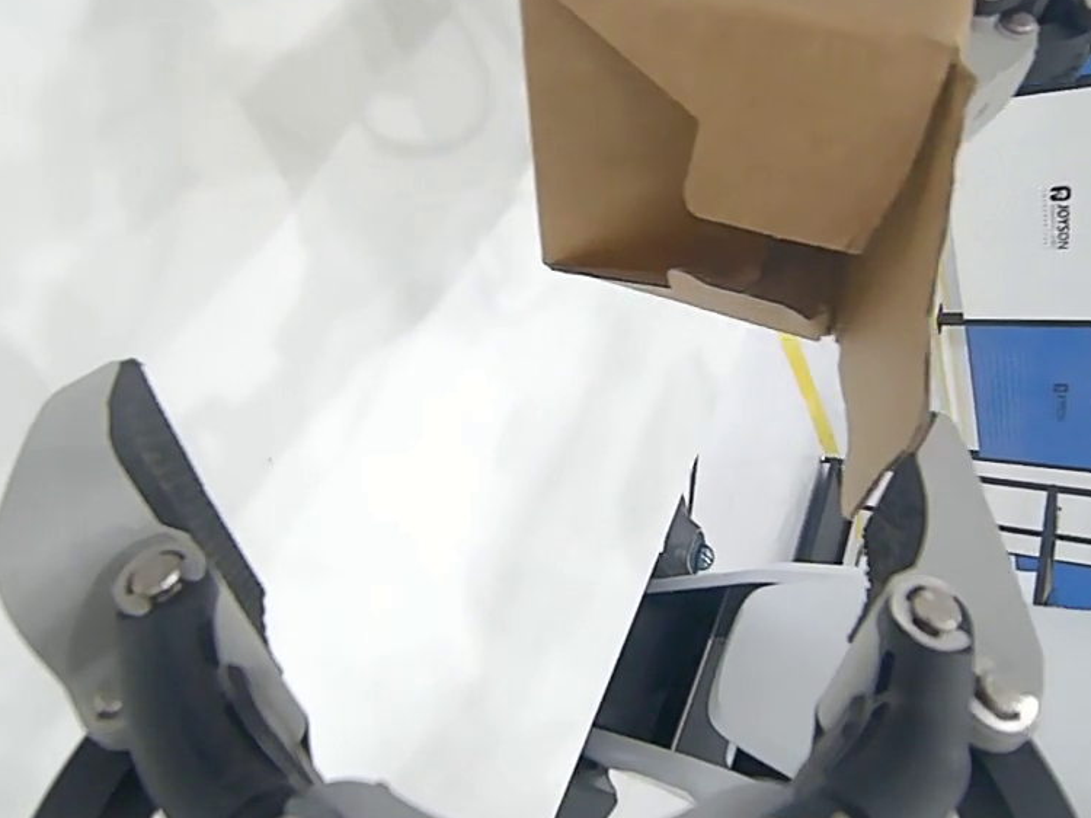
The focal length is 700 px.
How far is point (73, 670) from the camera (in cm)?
7.7
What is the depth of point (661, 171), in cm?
15.2
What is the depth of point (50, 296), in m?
0.180
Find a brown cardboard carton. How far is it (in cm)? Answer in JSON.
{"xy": [746, 25], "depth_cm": 11.5}
